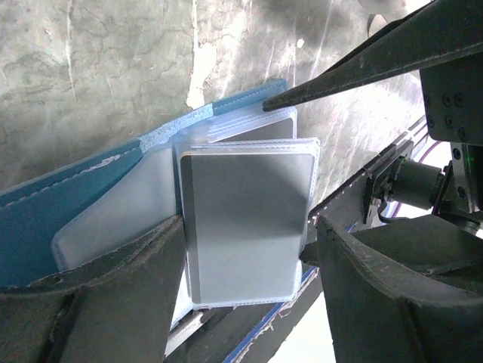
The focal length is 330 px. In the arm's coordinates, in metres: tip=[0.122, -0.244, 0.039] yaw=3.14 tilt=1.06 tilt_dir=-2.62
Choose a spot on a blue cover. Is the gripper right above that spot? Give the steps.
Blue cover: pixel (2, 228)
Where the gripper would land: (251, 221)
Error right in the image ≈ -0.079 m
Error up in the image ≈ 0.028 m, after correcting for the viewing angle (in raw pixels, the point is below the landing spot)
Image right, in the arm's axes = (cos(yaw), sin(yaw)) = (cos(3.14), sin(3.14)) = (-1.000, 0.002)
Image up, in the arm's axes = (-sin(yaw), cos(yaw)) = (-0.002, -1.000)
Move = error right × image right + error up × image up = -0.079 × (-1.000, 0.002) + 0.028 × (-0.002, -1.000) = (0.079, -0.028) m
Goal = tip + move = (0.122, -0.244) + (0.079, -0.028) = (0.201, -0.272) m
Length of the move = √(0.079² + (-0.028)²) = 0.084 m
Lined up (within 0.02 m)? 0.084 ≥ 0.02, so no
